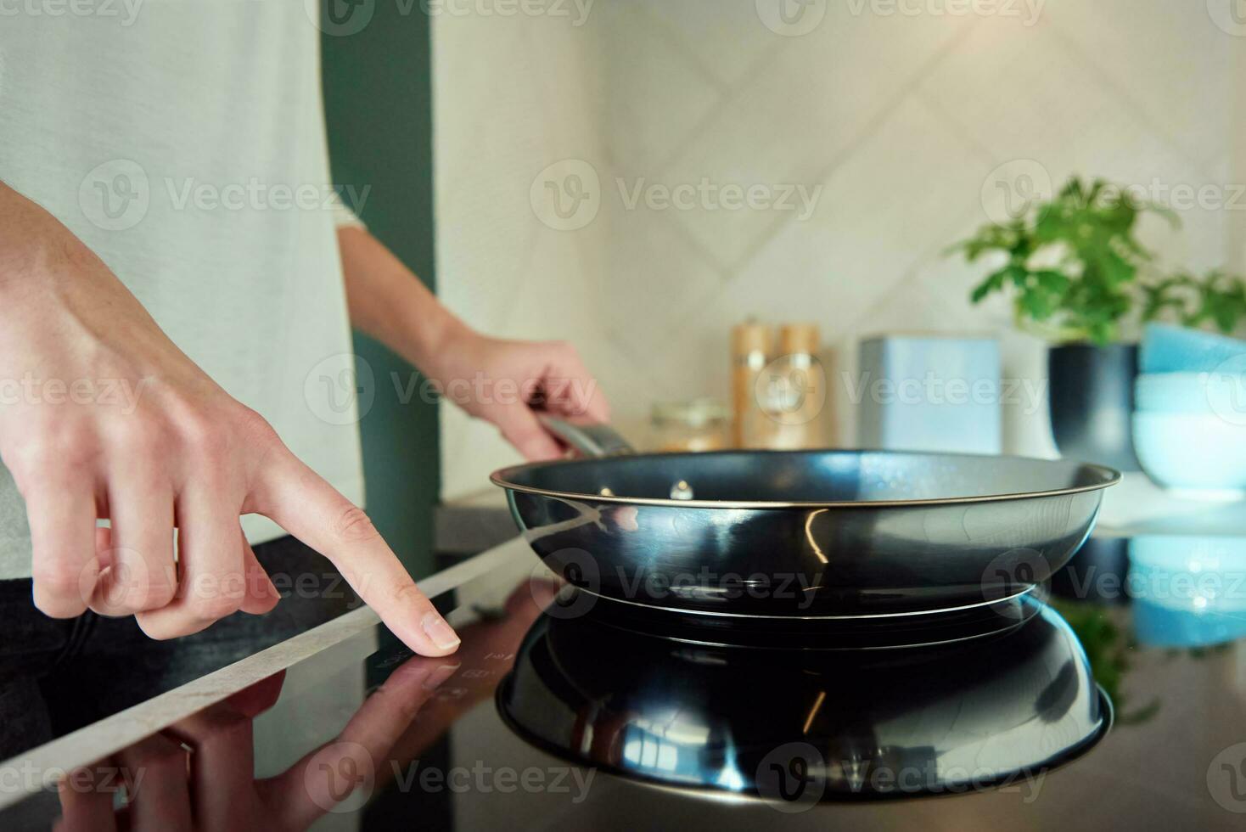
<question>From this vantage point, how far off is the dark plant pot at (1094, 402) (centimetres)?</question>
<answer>126.0 cm</answer>
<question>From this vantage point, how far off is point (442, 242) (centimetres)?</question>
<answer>122.3 cm</answer>
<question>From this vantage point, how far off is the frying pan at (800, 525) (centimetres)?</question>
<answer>53.6 cm</answer>
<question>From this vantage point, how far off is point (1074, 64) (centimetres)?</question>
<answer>154.8 cm</answer>
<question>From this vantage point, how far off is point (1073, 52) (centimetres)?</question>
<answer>154.7 cm</answer>
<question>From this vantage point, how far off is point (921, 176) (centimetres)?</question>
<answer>160.7 cm</answer>
